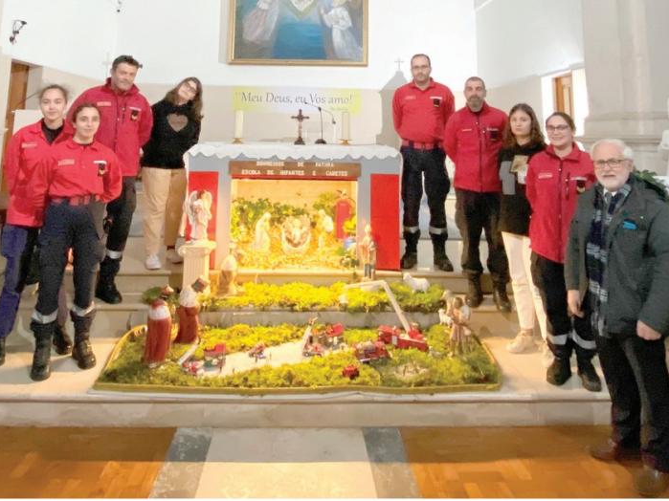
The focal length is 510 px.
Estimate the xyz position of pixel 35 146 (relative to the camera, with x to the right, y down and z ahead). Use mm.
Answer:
(-1566, -545, 2710)

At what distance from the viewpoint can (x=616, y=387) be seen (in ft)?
7.17

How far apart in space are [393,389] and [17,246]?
2.15m

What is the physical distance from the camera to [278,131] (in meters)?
6.46

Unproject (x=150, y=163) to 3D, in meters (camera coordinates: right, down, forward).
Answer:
(-1.40, -0.67, 3.90)

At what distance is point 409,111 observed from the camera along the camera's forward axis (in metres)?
4.04

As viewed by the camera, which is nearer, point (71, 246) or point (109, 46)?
point (71, 246)

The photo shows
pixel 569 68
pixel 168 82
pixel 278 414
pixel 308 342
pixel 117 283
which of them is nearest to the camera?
pixel 278 414

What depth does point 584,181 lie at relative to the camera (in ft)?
8.40

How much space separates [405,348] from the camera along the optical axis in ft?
10.1

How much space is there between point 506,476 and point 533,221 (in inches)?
51.4

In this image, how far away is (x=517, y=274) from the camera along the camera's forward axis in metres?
3.04

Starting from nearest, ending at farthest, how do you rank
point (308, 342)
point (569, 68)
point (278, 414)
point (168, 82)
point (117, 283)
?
point (278, 414) < point (308, 342) < point (117, 283) < point (569, 68) < point (168, 82)

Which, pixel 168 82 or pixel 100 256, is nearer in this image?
pixel 100 256

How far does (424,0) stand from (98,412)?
6.05 metres

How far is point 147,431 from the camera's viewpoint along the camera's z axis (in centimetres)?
254

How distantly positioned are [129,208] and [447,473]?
8.65 feet

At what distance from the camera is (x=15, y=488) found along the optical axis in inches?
81.9

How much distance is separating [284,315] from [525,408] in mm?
1633

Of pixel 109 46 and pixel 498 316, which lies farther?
pixel 109 46

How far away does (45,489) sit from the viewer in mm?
2078

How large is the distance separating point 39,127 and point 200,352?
1507 mm

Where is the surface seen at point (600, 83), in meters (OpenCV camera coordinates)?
(2.19, -1.37, 4.12)
